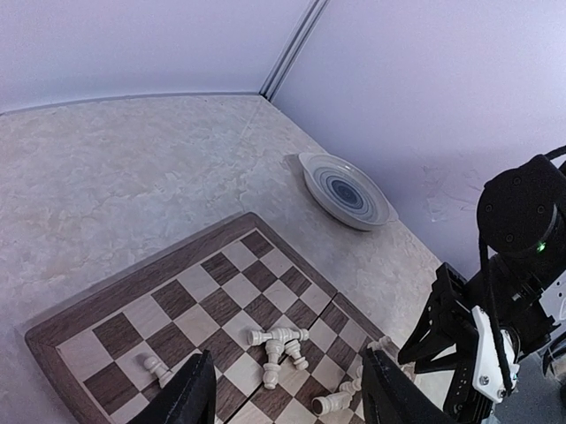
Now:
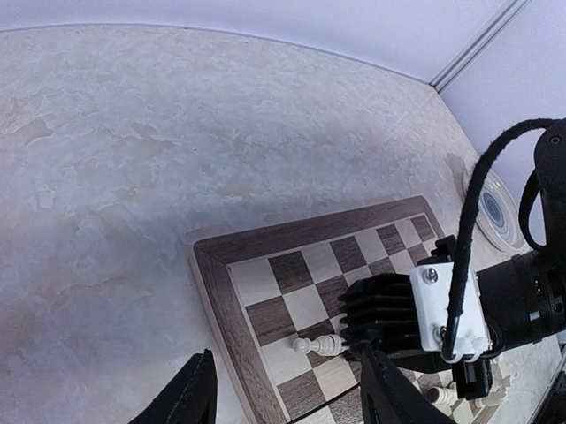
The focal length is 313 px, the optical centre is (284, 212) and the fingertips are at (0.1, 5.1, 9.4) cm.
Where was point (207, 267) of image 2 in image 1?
[39, 354]
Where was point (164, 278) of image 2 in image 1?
[15, 374]
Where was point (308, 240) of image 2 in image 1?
[128, 299]
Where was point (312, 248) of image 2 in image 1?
[134, 306]
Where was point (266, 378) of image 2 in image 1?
out of view
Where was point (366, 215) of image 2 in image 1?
[187, 253]
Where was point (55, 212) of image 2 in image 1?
out of view
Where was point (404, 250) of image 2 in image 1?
[238, 274]
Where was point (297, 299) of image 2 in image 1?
[131, 360]
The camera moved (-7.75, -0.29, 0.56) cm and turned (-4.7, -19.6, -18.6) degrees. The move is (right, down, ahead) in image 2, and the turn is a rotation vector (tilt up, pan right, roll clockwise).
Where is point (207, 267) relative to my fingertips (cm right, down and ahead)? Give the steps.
In image 1: (39, 354)
Lens distortion: too large to triangulate
Depth by eye ≈ 21.2 cm
Right of the camera ≈ -5.4 cm
Down from the camera ≈ 3.8 cm
Offset = (right, down, depth) − fingertips = (-5.4, 3.8, 21.2) − (0.1, 5.1, 9.4) = (-5.5, -1.3, 11.8) cm
If I closed now, would that point be between the fingertips? no
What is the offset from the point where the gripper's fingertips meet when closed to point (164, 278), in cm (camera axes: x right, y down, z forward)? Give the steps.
In image 1: (15, 374)
Lens distortion: too large to triangulate
Depth by eye ≈ 21.8 cm
Right of the camera ≈ -9.0 cm
Down from the camera ≈ 4.9 cm
Offset = (right, down, depth) − fingertips = (-9.0, 4.9, 21.8) − (0.1, 5.1, 9.4) = (-9.1, -0.2, 12.4) cm
If I closed now, would that point be between the fingertips? no
